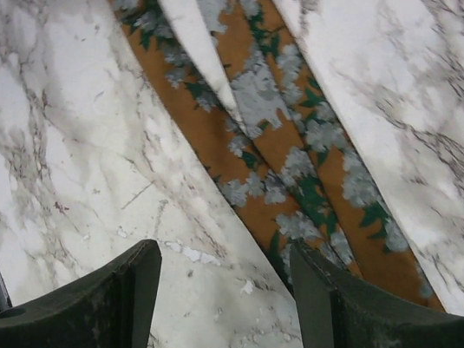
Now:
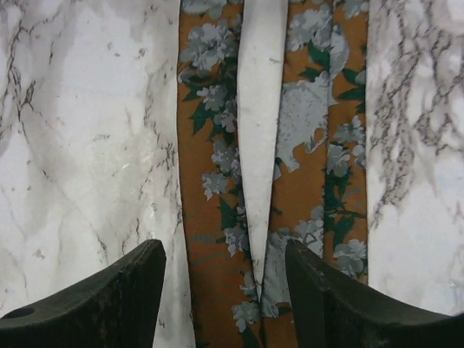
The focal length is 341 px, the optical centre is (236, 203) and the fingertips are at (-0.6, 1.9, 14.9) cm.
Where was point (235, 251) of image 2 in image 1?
[210, 108]
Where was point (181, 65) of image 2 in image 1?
[116, 13]
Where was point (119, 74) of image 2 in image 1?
[90, 50]
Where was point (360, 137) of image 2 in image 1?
out of view
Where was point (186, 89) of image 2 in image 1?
[128, 26]
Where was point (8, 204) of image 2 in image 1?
[64, 173]
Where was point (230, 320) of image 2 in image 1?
[229, 154]
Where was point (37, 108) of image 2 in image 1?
[53, 103]
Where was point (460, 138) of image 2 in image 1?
out of view
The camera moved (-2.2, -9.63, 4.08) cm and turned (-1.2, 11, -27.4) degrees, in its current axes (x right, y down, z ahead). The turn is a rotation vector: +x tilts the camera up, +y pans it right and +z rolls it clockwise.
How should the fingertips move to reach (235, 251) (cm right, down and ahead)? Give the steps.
In image 1: (210, 108)
Lens distortion: small
With the camera's turn undone = (210, 108) rotated by (1.2, -11, 27.4) degrees = (195, 82)
Parallax in y = 82 - 251 = -169 px
Pixels from centre = 82 - 203 = -121 px
Depth = (focal length * move down - pixels from centre * move ahead) / parallax = (341 * (-9.63) - (-121) * 4.08) / (-169) = (-3283.83 - (-493.68)) / (-169) = -2790.15 / (-169) = 16.5 cm
Right of the camera = (x - centre x) * depth / focal length = (235 - 236) * 16.5 / 341 = 0.0 cm
Down from the camera = (y - centre y) * depth / focal length = (251 - 203) * 16.5 / 341 = 2.3 cm
From the fingertips = (right, down, depth) - fingertips = (0.0, 2.3, 16.5) - (-0.6, 1.9, 14.9) = (0.6, 0.4, 1.6) cm
Between the fingers? maybe
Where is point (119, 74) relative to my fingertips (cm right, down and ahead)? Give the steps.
In image 1: (90, 50)
Lens distortion: small
With the camera's turn undone = (90, 50) rotated by (1.2, -11, 27.4) degrees = (107, -43)
Parallax in y = -43 - 74 = -117 px
Pixels from centre = -43 - 203 = -246 px
Depth = (focal length * move down - pixels from centre * move ahead) / parallax = (341 * (-9.63) - (-246) * 4.08) / (-117) = (-3283.83 - (-1003.68)) / (-117) = -2280.15 / (-117) = 19.5 cm
Right of the camera = (x - centre x) * depth / focal length = (119 - 236) * 19.5 / 341 = -6.7 cm
Down from the camera = (y - centre y) * depth / focal length = (74 - 203) * 19.5 / 341 = -7.4 cm
From the fingertips = (right, down, depth) - fingertips = (-6.7, -7.4, 19.5) - (-0.6, 1.9, 14.9) = (-6.1, -9.3, 4.6) cm
Between the fingers? no
